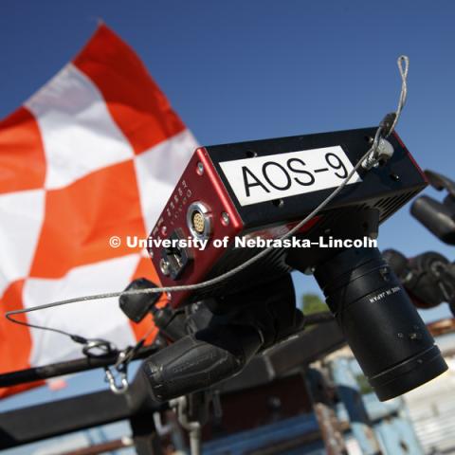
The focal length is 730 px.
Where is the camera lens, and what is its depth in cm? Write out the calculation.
Pixel: (379, 322)
Edge pixels: (339, 252), (417, 385)
Size in pixels = sqrt((417 - 339)^2 + (385 - 252)^2) = 154 px
Real size ≈ 8.3 cm
Distance from the camera = focal length * real size / size in pixels = 730 * 8.3 / 154 = 39.3 cm
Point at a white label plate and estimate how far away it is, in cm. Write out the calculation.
Pixel: (288, 173)
Edge pixels: (229, 181), (351, 166)
Size in pixels = sqrt((351 - 229)^2 + (181 - 166)^2) = 123 px
Real size ≈ 6.1 cm
Distance from the camera = focal length * real size / size in pixels = 730 * 6.1 / 123 = 36.2 cm
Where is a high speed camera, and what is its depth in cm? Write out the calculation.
Pixel: (268, 202)
Edge pixels: (149, 249), (407, 151)
Size in pixels = sqrt((407 - 149)^2 + (249 - 151)^2) = 276 px
Real size ≈ 13.9 cm
Distance from the camera = focal length * real size / size in pixels = 730 * 13.9 / 276 = 36.8 cm
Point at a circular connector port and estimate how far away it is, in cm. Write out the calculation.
Pixel: (199, 220)
Edge pixels: (195, 202), (203, 238)
Size in pixels = sqrt((203 - 195)^2 + (238 - 202)^2) = 37 px
Real size ≈ 1.8 cm
Distance from the camera = focal length * real size / size in pixels = 730 * 1.8 / 37 = 35.5 cm
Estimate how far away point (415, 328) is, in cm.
39.5
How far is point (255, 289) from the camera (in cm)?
44.1
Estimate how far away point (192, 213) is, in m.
0.364
